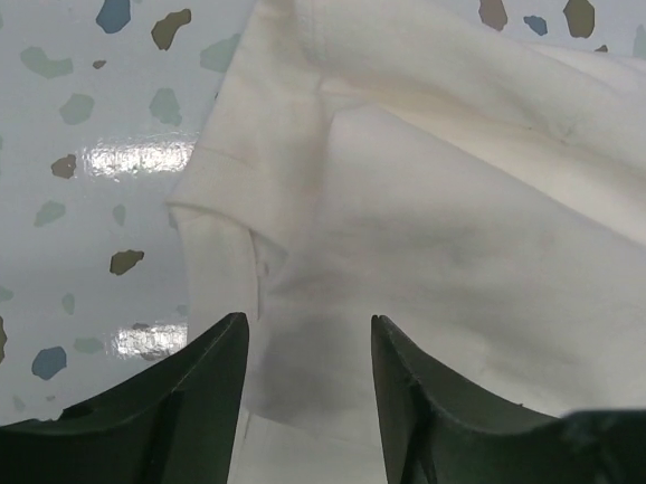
Check which of pixel column 205, row 432 and pixel column 433, row 129 is farther from the camera.
=> pixel column 433, row 129
What distance separates pixel column 530, row 112 from the camera? (in cm) A rough figure will do. Leave out the unit.
=> 15
How much distance separates the camera from pixel column 340, row 72? (in cm) A rough figure will do. Leave out the unit.
=> 17
